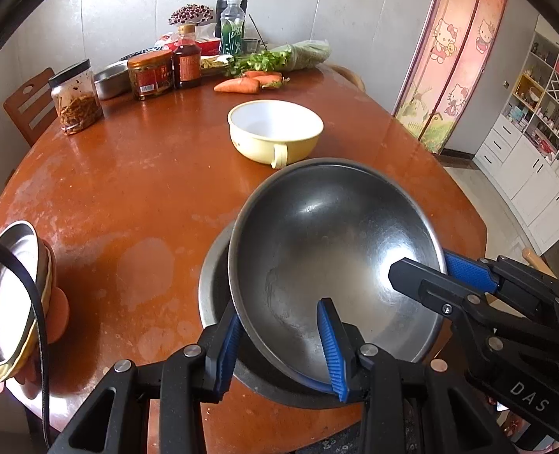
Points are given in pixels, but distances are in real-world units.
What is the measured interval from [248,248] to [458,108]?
2.42 meters

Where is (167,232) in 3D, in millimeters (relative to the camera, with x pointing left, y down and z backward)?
(103, 4, -203)

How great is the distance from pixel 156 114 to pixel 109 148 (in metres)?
0.11

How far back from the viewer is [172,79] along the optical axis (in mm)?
411

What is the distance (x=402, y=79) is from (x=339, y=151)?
1.56 m

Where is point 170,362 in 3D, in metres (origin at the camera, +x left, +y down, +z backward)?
(0.037, 0.045, -0.065)

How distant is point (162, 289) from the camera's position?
17.0 centimetres

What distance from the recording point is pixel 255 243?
0.12m

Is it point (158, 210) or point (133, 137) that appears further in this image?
point (133, 137)

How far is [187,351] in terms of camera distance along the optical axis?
71mm

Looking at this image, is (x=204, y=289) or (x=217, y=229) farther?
(x=217, y=229)

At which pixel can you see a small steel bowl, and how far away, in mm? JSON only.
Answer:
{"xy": [110, 78], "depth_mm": 366}

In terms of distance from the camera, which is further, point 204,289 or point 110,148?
point 110,148

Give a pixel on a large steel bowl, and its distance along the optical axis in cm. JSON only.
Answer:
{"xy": [336, 259], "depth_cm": 14.2}

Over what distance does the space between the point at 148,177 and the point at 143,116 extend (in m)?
0.19

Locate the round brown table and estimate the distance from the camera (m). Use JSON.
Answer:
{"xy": [137, 189], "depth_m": 0.233}

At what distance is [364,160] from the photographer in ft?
1.03

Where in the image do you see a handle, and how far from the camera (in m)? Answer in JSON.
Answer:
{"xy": [280, 155], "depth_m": 0.232}

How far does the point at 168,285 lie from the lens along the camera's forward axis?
0.565 feet

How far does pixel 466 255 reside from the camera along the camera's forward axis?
23.3cm

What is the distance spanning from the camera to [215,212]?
22.4 centimetres
